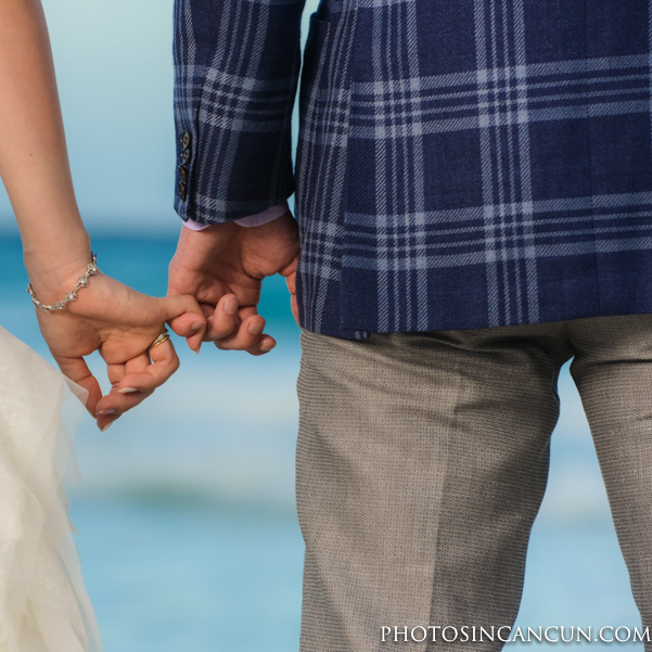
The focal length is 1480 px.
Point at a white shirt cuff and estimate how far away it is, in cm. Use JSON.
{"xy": [247, 219], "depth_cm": 132.3}
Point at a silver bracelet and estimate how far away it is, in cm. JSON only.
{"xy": [71, 292], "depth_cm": 130.9}
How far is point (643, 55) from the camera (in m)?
1.07
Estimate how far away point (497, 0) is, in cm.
108.4
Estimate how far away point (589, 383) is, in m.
1.15
